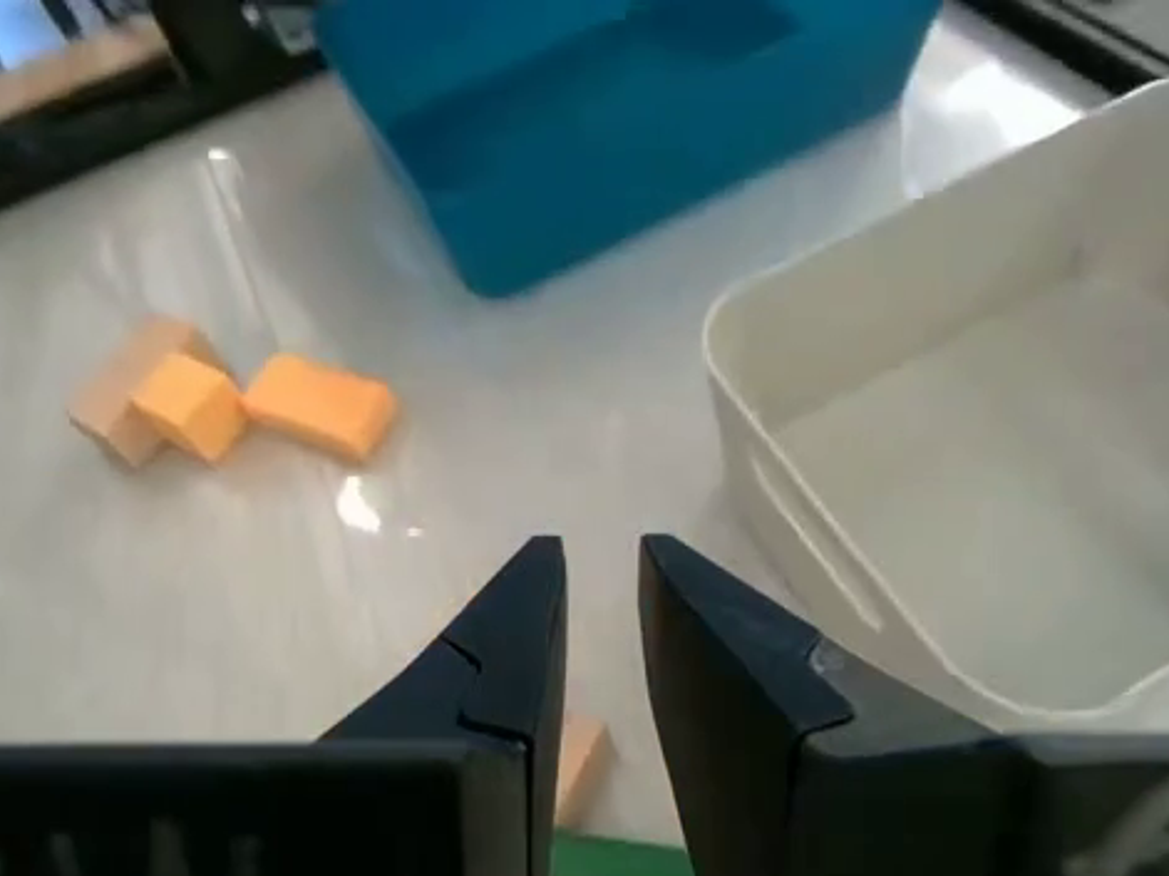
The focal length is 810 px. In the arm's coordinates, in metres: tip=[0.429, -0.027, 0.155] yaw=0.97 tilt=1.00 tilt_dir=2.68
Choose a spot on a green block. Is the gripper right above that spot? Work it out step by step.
Green block: pixel (591, 854)
Going straight down, the gripper lands at: (692, 810)
Error right in the image ≈ -0.027 m
Error up in the image ≈ -0.012 m
Image right, in the arm's axes = (cos(yaw), sin(yaw)) = (cos(0.97), sin(0.97)) = (0.565, 0.825)
Image up, in the arm's axes = (-sin(yaw), cos(yaw)) = (-0.825, 0.565)
Move = error right × image right + error up × image up = -0.027 × (0.565, 0.825) + (-0.012) × (-0.825, 0.565) = (-0.005, -0.029) m
New position = tip + move = (0.429, -0.027) + (-0.005, -0.029) = (0.424, -0.056) m
Distance to move = √((-0.005)² + (-0.029)²) = 0.029 m
Lined up (within 0.02 m)? 0.029 ≥ 0.02, so no
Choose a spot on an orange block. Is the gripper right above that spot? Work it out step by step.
Orange block: pixel (184, 398)
Going straight down, the gripper lands at: (692, 810)
Error right in the image ≈ -0.179 m
Error up in the image ≈ 0.151 m
Image right, in the arm's axes = (cos(yaw), sin(yaw)) = (cos(0.97), sin(0.97)) = (0.565, 0.825)
Image up, in the arm's axes = (-sin(yaw), cos(yaw)) = (-0.825, 0.565)
Move = error right × image right + error up × image up = -0.179 × (0.565, 0.825) + 0.151 × (-0.825, 0.565) = (-0.226, -0.062) m
New position = tip + move = (0.429, -0.027) + (-0.226, -0.062) = (0.203, -0.089) m
Distance to move = √((-0.226)² + (-0.062)²) = 0.234 m
Lined up (within 0.02 m)? 0.234 ≥ 0.02, so no
